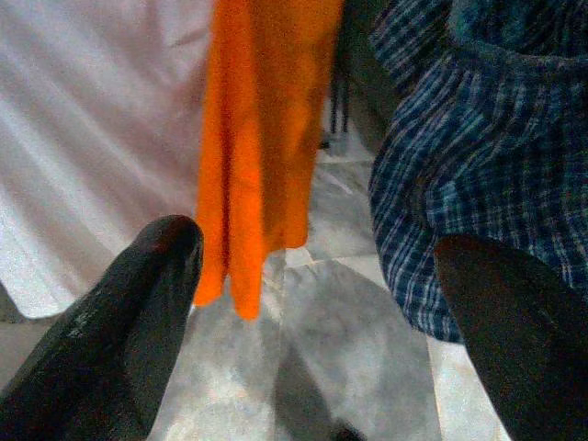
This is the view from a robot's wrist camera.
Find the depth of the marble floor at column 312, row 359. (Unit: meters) 0.699 m
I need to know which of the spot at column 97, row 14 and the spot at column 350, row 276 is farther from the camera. The spot at column 350, row 276
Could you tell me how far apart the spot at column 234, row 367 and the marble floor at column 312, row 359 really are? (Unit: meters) 0.145 m
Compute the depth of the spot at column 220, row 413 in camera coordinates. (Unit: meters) 0.630 m
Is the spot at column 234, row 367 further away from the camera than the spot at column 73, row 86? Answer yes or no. Yes
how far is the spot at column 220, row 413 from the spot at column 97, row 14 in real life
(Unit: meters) 0.606 m
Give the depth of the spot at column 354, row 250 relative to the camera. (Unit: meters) 0.847 m
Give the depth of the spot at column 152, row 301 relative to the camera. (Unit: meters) 0.067 m
